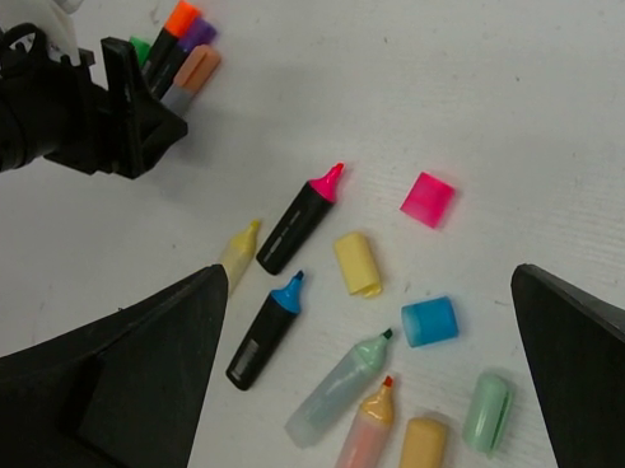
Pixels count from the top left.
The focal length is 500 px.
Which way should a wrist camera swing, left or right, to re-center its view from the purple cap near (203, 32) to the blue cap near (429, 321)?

right

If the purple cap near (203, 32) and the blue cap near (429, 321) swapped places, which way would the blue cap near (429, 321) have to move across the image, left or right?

left

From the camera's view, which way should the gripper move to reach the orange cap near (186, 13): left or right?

left

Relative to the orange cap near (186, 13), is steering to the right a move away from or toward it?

away from

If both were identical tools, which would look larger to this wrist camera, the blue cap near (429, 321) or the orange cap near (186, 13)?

the blue cap

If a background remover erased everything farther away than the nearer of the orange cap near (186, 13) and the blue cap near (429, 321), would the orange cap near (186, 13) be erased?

yes

